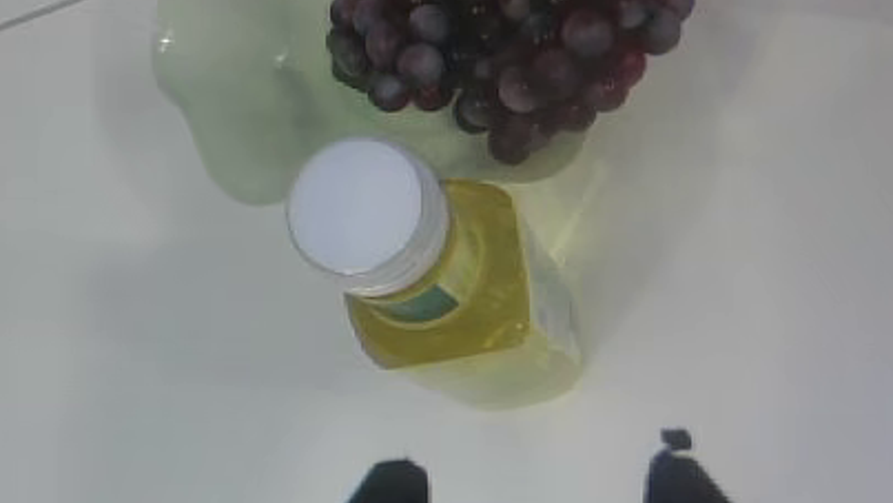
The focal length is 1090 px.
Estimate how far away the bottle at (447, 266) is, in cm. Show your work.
Physical size ≈ 6.4 cm
Edge pixels: (353, 329), (520, 219)
Size in the image = sqrt((520 - 353)^2 + (329 - 219)^2) = 200 px
Distance from the camera = focal length * physical size / size in the image = 1090 * 6.4 / 200 = 34.9 cm
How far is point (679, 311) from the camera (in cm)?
46.5
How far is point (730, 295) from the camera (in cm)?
46.2
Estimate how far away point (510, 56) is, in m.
0.430
